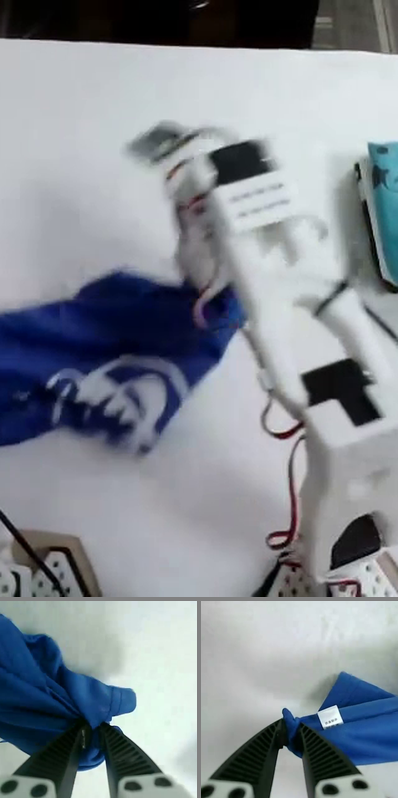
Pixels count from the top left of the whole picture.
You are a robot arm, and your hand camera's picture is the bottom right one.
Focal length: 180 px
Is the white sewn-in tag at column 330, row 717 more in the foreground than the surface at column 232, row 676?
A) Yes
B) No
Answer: A)
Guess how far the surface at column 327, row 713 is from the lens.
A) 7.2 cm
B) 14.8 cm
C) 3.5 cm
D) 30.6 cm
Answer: B)
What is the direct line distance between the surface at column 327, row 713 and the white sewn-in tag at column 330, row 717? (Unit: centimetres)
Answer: 0.4 cm
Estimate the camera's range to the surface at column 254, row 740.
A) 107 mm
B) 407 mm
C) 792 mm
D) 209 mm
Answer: A)
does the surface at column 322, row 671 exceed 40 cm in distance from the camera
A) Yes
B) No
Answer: B)
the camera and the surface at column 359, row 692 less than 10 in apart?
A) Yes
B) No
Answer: A)
